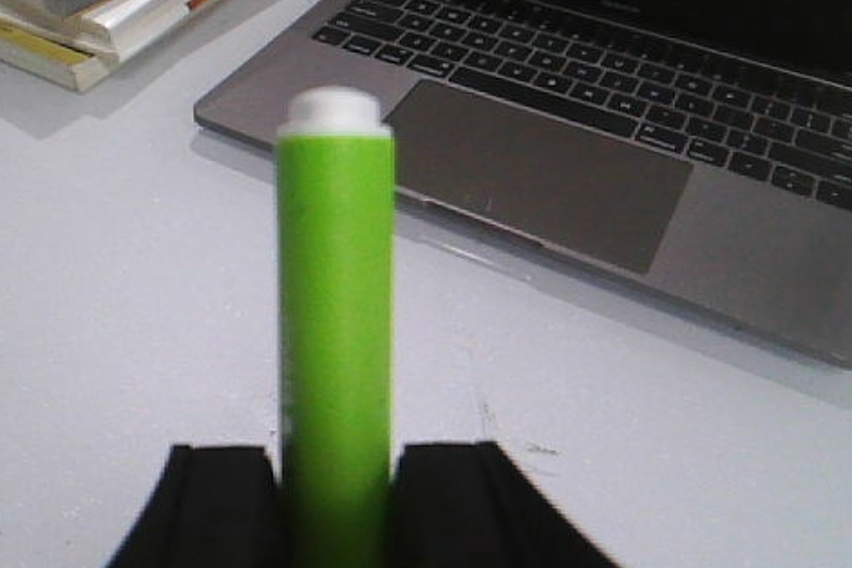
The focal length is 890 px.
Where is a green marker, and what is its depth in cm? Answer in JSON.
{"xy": [335, 151], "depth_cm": 10.1}
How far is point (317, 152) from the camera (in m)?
0.101
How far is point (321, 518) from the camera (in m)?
0.108
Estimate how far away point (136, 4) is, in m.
0.442
